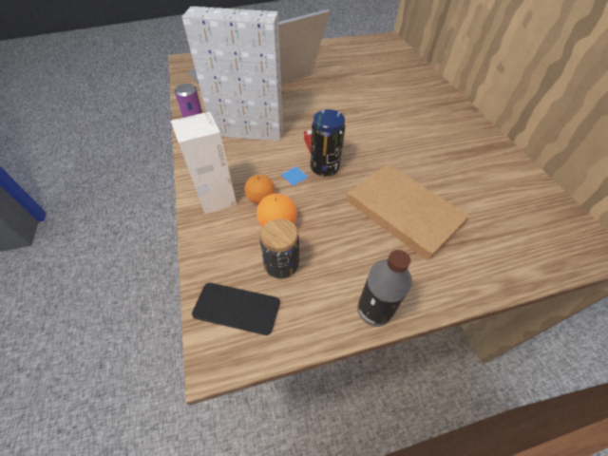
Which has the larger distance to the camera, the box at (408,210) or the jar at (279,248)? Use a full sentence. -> Measured from the camera, the farther of the box at (408,210) and the jar at (279,248) is the box.
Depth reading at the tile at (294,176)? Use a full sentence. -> The photo places the tile at (294,176) at a depth of 784 millimetres.
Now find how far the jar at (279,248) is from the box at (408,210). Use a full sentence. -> The real-world distance between the box at (408,210) and the jar at (279,248) is approximately 320 millimetres.
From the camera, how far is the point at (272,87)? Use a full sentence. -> Measured from the camera, the point at (272,87) is 748 millimetres away.
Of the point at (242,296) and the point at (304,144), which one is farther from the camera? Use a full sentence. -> Looking at the point at (304,144) and the point at (242,296), the one further back is the point at (304,144).
